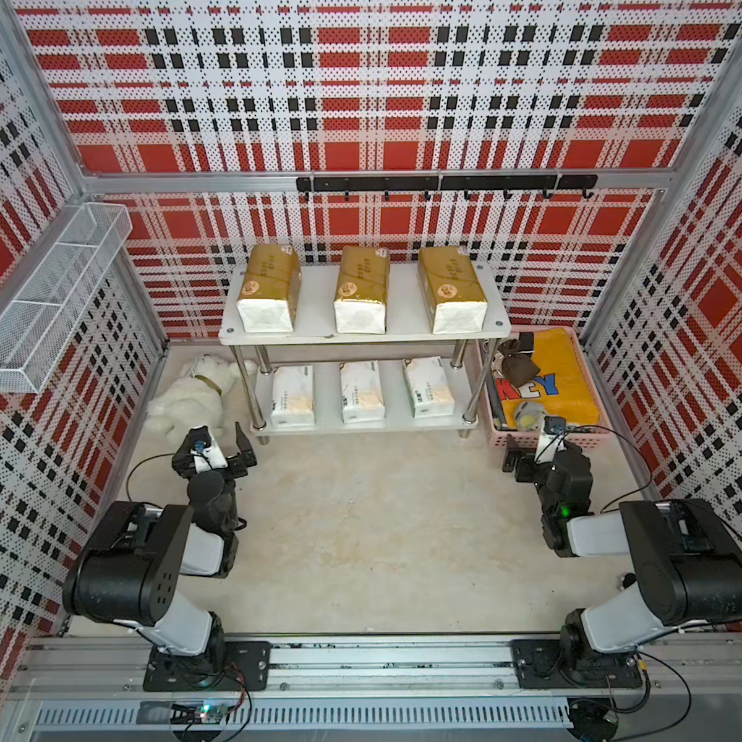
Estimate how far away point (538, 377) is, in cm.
106.0
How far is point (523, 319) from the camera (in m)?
1.246
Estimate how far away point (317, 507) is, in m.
0.938
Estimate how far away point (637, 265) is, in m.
1.051
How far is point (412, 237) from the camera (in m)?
1.056
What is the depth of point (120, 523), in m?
0.508
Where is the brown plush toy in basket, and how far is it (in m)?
(519, 368), 1.044 m
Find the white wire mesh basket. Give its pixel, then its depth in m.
(43, 313), 0.757 m
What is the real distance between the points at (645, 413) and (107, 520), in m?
1.094
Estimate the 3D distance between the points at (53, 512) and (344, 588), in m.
0.562
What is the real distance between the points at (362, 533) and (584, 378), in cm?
62.5
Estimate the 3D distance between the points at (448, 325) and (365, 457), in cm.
40.6
